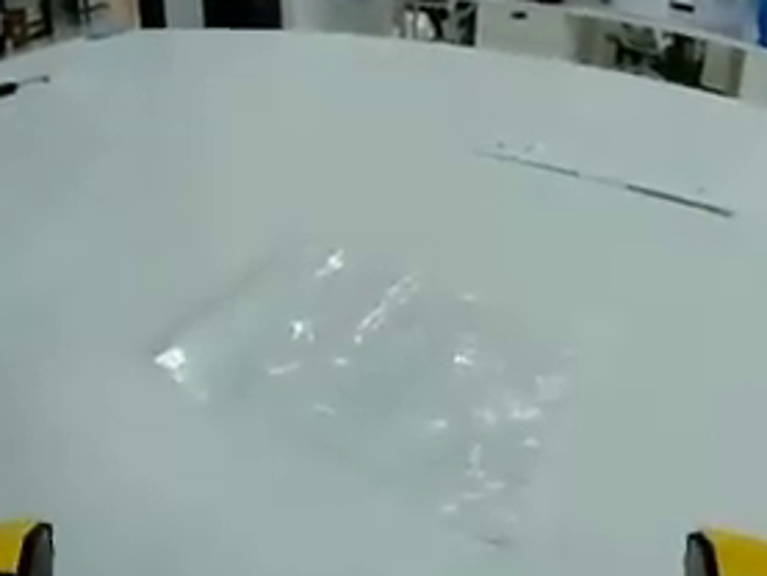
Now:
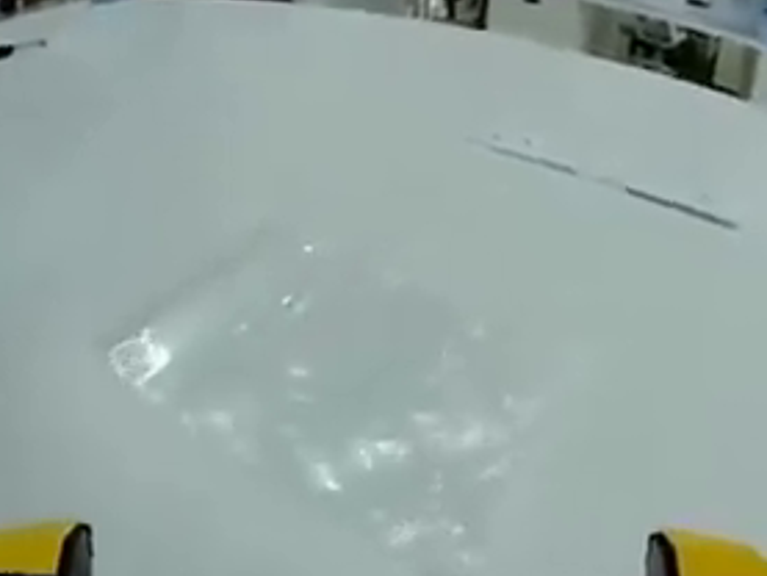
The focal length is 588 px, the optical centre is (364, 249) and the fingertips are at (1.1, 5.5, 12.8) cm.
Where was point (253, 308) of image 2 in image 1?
[285, 312]
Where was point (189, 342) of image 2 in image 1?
[228, 344]
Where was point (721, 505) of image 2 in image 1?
[741, 475]
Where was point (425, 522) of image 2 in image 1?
[466, 491]
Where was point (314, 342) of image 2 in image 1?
[345, 339]
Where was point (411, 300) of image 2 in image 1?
[432, 297]
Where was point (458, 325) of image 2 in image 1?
[479, 317]
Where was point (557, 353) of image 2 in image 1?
[576, 337]
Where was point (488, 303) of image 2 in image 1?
[505, 295]
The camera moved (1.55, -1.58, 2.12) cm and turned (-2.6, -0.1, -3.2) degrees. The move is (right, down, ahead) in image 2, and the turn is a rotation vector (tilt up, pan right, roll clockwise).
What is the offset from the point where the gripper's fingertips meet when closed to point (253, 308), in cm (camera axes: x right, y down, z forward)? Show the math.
In image 1: (285, 312)
Lens distortion: small
Corrected for the turn = (285, 312) rotated by (2.6, 0.1, 3.2) degrees = (284, 281)
Shift in x = 284 - 253 = 31 px
Pixels from centre = 284 - 364 = -80 px
Depth = (focal length · move right - pixels from centre · move ahead) / shift = (588 · 1.55 - (-80) · 2.12) / 31 = (911.4 - (-169.6)) / 31 = 1081 / 31 = 34.9 cm
Right of the camera ≈ -6.7 cm
Down from the camera ≈ 3.6 cm
Offset = (right, down, depth) - fingertips = (-6.7, 3.6, 34.9) - (1.1, 5.5, 12.8) = (-7.8, -1.9, 22.1) cm
Between the fingers? no
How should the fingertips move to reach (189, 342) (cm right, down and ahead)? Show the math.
In image 1: (228, 344)
Lens distortion: small
Corrected for the turn = (228, 344) rotated by (2.6, 0.1, 3.2) degrees = (226, 309)
Shift in x = 226 - 189 = 37 px
Pixels from centre = 226 - 364 = -138 px
Depth = (focal length · move right - pixels from centre · move ahead) / shift = (588 · 1.55 - (-138) · 2.12) / 37 = (911.4 - (-292.56)) / 37 = 1203.96 / 37 = 32.5 cm
Right of the camera ≈ -10.0 cm
Down from the camera ≈ 5.3 cm
Offset = (right, down, depth) - fingertips = (-10.0, 5.3, 32.5) - (1.1, 5.5, 12.8) = (-11.1, -0.2, 19.7) cm
Between the fingers? no
